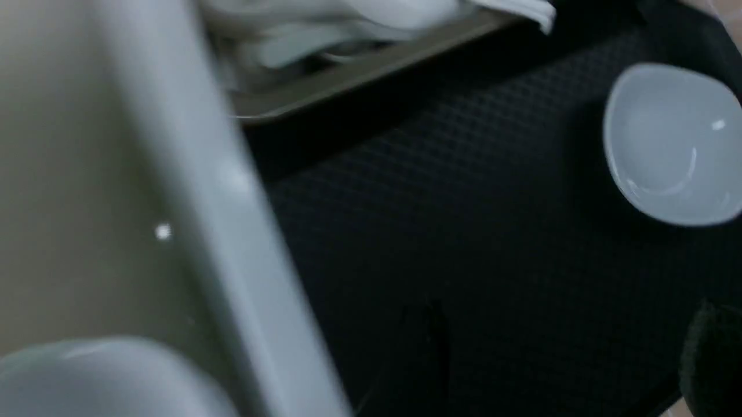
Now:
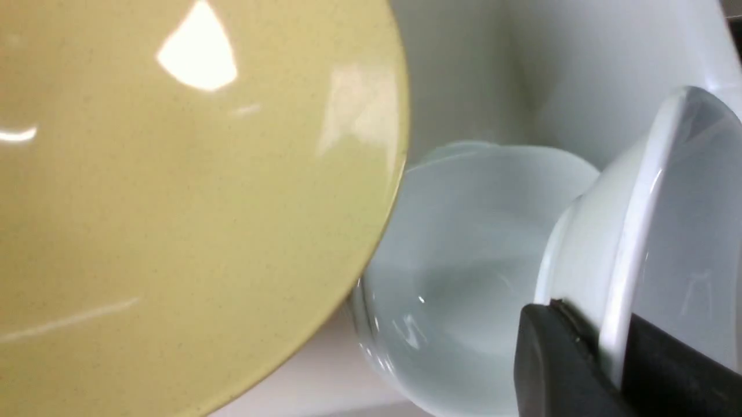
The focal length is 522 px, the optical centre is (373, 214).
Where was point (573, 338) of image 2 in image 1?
on the gripper
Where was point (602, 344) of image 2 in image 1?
on the gripper
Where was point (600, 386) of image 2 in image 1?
on the gripper
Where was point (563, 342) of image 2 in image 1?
on the gripper
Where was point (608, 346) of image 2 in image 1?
on the gripper
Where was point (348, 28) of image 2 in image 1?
out of view
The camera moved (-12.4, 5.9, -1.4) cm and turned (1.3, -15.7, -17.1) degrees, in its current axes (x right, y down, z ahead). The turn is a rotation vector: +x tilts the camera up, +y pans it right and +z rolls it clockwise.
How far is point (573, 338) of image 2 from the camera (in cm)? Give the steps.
In image 1: it moves with the camera, so can't triangulate
Estimated depth ≈ 9.8 cm
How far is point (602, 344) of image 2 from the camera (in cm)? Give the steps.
In image 1: it moves with the camera, so can't triangulate
Estimated depth ≈ 9.7 cm
